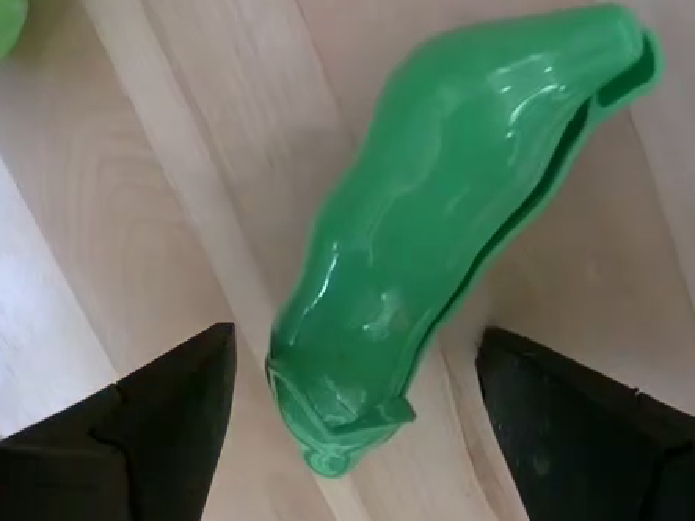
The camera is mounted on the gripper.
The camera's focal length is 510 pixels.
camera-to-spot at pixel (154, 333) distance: 5.3 in
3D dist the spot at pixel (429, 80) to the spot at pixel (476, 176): 0.6 in
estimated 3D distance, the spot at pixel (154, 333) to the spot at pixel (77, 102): 2.4 in
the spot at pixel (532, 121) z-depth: 2.8 in
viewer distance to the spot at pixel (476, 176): 2.9 in
